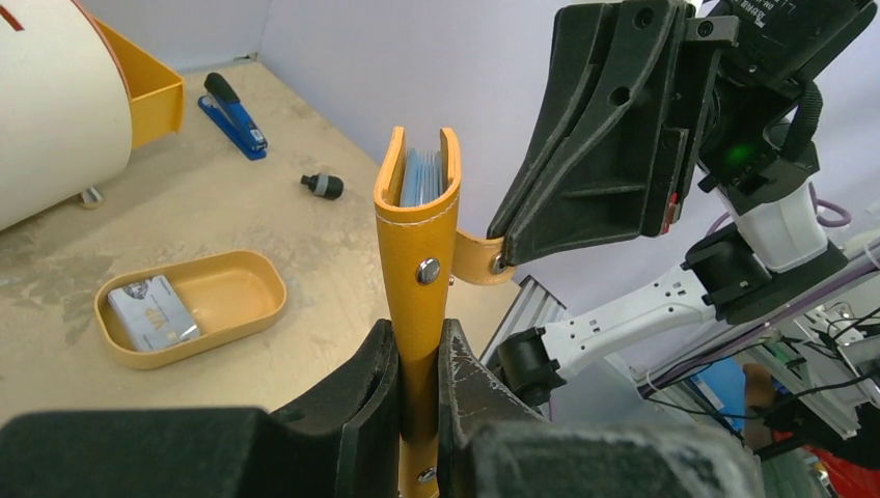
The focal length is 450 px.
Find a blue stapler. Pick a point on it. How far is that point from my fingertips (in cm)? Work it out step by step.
Where the fingertips would meet: pixel (423, 328), depth ≈ 14.8 cm
Blue stapler: pixel (221, 106), depth ≈ 71.3 cm
Ahead = object depth − fingertip depth = 71.3 − 14.8 = 56.5 cm
Right of the fingertips ≈ -35.5 cm
Down from the fingertips ≈ -26.2 cm
Distance = √(ahead² + right² + down²) = √(56.5² + (-35.5)² + (-26.2)²) = 71.7 cm
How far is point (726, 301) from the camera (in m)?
0.475
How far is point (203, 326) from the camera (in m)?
0.522
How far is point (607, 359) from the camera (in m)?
0.858
